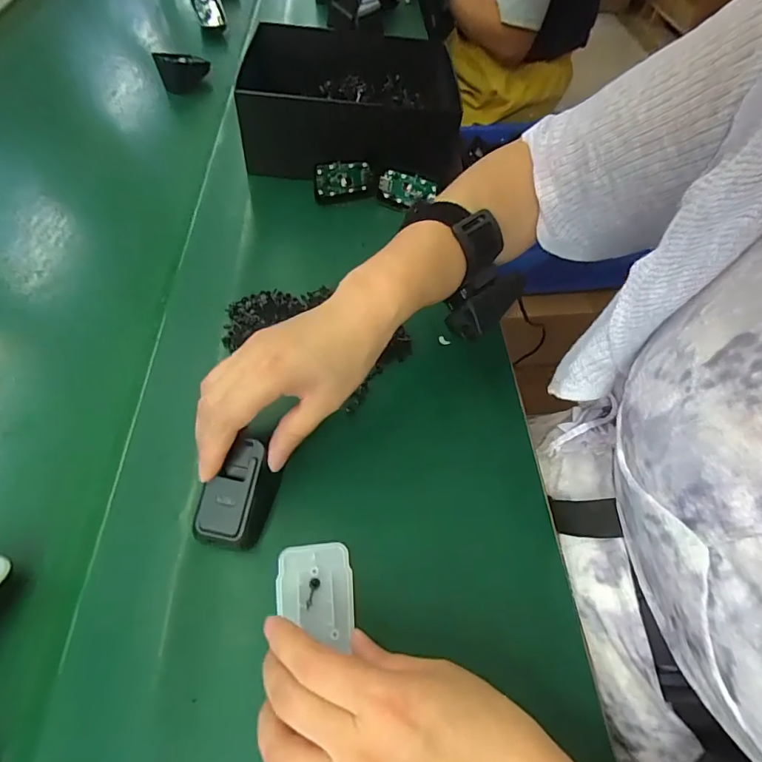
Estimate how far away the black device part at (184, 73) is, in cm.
62.0
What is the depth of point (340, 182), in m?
0.484
